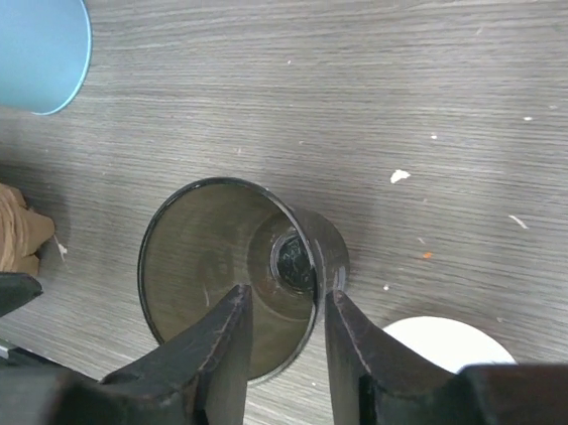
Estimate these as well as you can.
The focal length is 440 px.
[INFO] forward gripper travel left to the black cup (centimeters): 7
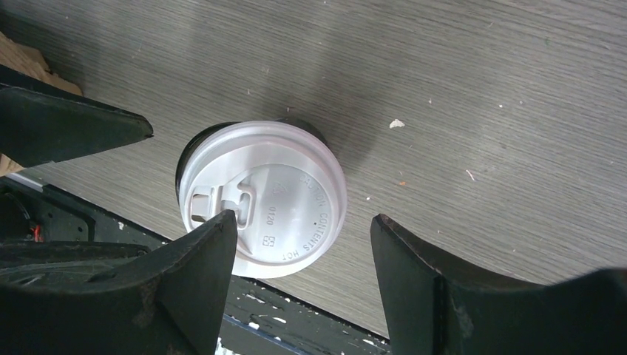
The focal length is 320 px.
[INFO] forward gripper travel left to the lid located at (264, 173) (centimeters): 2
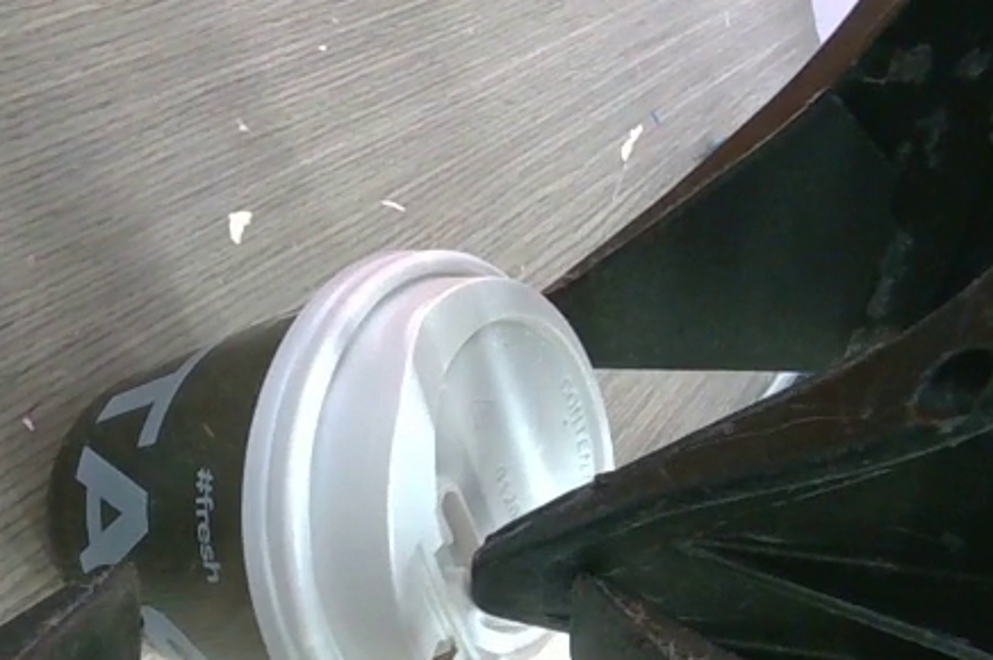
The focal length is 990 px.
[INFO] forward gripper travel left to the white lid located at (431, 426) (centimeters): 2
